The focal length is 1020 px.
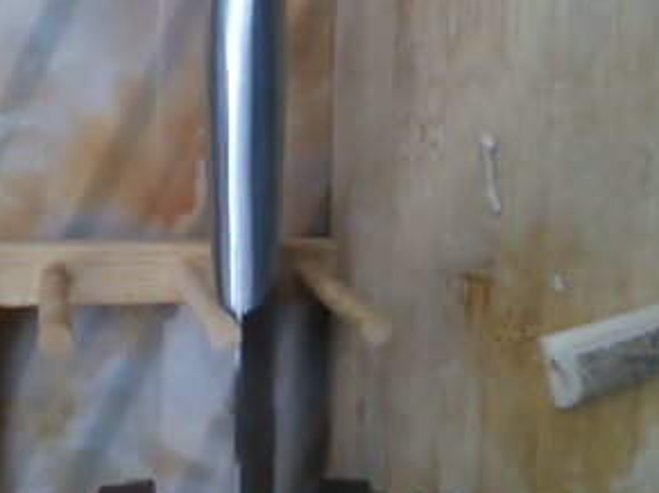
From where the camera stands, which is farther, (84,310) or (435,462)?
(435,462)

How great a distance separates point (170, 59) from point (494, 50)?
0.377ft

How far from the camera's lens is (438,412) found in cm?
38.3

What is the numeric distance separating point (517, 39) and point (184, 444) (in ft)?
0.624

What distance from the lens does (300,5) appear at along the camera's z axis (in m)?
0.363

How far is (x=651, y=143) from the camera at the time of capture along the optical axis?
1.272 feet

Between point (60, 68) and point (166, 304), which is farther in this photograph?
point (166, 304)

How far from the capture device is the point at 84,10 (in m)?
0.344

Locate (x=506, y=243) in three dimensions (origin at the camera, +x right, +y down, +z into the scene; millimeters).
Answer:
(64, -1, 379)

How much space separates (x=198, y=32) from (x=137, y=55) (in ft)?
0.075

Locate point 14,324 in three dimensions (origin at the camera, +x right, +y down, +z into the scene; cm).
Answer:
(-11.1, 2.8, 35.4)

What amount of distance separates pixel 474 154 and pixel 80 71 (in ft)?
0.468

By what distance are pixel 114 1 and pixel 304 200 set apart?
0.098 m

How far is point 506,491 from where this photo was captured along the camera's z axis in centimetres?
39.5

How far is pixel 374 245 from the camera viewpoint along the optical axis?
36.6 centimetres

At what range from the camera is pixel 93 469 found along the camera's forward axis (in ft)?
1.212

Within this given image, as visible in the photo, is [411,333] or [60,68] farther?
[411,333]

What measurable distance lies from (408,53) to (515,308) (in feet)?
0.336

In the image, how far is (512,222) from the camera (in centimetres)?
37.8

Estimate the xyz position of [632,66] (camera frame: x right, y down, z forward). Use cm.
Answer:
(11.0, -6.6, 38.1)

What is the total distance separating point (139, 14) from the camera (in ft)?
1.146
